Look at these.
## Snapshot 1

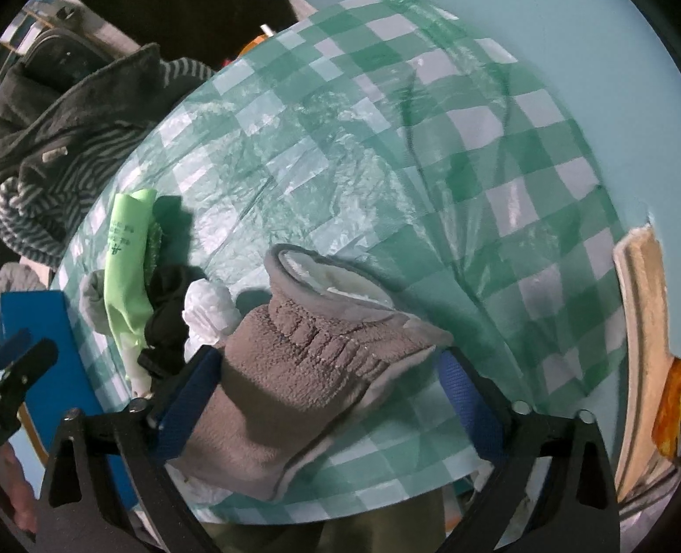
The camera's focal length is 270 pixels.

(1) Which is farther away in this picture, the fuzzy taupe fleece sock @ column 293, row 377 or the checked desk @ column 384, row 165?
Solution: The checked desk.
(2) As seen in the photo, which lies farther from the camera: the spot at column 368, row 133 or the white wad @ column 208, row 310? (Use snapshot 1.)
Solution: The spot at column 368, row 133.
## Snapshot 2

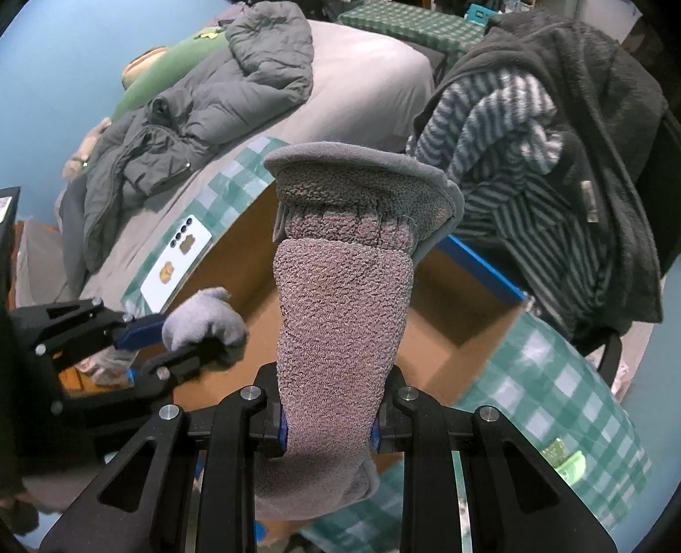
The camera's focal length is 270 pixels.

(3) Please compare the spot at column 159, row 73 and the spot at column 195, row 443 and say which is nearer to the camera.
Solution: The spot at column 195, row 443.
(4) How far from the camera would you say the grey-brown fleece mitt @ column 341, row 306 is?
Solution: 7.1 centimeters.
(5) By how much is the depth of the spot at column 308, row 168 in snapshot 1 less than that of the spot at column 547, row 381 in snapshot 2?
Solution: 6.4 centimeters.
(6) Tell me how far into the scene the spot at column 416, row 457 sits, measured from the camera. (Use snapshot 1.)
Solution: 14.9 centimeters.
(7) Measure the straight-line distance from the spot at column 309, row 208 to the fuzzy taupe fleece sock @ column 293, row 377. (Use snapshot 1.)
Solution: 9.9 centimeters.
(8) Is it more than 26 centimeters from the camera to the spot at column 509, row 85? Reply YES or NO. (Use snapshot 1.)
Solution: NO.
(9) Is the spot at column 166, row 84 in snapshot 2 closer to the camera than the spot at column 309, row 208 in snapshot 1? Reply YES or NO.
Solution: NO.
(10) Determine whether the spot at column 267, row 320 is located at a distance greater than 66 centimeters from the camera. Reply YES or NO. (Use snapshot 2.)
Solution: NO.
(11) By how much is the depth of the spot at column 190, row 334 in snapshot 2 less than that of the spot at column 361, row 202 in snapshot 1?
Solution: 2.5 centimeters.
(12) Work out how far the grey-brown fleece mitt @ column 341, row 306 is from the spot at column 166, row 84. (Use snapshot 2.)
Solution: 143.7 centimeters.
